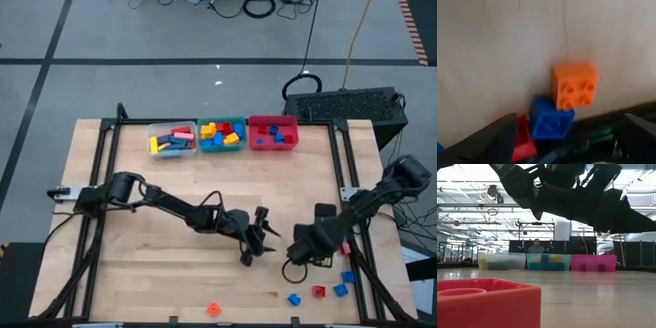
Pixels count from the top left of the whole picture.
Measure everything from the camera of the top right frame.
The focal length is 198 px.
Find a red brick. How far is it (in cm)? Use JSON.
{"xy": [524, 140], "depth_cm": 16.4}
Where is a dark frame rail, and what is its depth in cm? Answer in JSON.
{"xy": [649, 108], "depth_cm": 21.0}
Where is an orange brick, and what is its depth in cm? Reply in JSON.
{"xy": [574, 85], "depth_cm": 14.7}
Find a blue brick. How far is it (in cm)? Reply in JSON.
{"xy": [551, 121], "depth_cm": 16.6}
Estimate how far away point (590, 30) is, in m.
0.14
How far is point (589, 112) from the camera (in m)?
0.20
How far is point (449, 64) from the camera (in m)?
0.13
